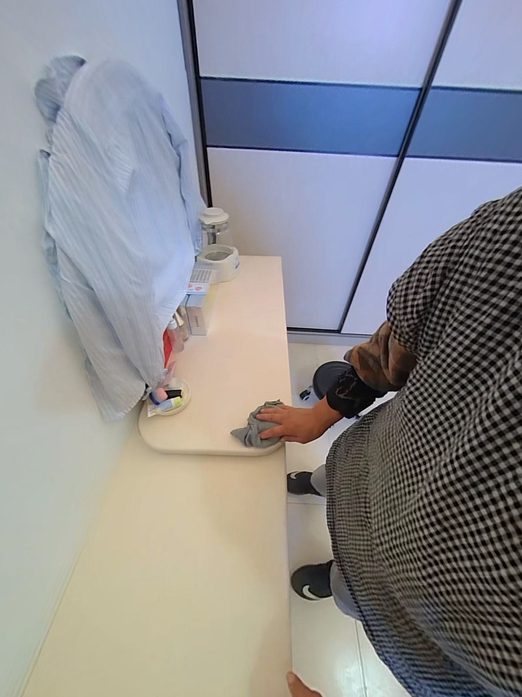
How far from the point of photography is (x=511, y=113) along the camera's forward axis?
3.819ft

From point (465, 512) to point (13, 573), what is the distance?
2.113ft

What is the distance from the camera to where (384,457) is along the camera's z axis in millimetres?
281

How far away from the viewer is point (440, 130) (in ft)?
3.663

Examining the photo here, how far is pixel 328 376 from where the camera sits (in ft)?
4.623

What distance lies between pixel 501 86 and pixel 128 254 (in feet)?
5.729

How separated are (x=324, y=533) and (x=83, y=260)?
1266 millimetres

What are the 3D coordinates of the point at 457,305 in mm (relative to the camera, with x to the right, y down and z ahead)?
(166, -37, 209)

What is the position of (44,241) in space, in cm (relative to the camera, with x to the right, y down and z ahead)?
(-31.5, -15.6, 36.1)

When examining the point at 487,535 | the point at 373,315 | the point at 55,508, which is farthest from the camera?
the point at 373,315

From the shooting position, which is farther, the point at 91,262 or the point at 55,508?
the point at 55,508

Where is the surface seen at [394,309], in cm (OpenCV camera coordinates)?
(14.9, -4.4, 27.7)

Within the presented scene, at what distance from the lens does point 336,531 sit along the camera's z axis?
52.4 cm

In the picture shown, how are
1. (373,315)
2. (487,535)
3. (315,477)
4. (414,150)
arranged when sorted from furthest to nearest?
1. (373,315)
2. (414,150)
3. (315,477)
4. (487,535)

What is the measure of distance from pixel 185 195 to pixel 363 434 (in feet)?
2.999

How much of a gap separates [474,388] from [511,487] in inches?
2.62

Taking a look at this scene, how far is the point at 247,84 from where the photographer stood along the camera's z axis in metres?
1.116

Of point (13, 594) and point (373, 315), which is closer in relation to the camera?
point (13, 594)

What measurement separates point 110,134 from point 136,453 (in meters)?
0.644

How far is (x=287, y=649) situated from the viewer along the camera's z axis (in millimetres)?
406

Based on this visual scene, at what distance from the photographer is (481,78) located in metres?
1.030

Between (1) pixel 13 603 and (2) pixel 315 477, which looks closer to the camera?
(1) pixel 13 603

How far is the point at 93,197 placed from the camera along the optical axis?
1.256 feet
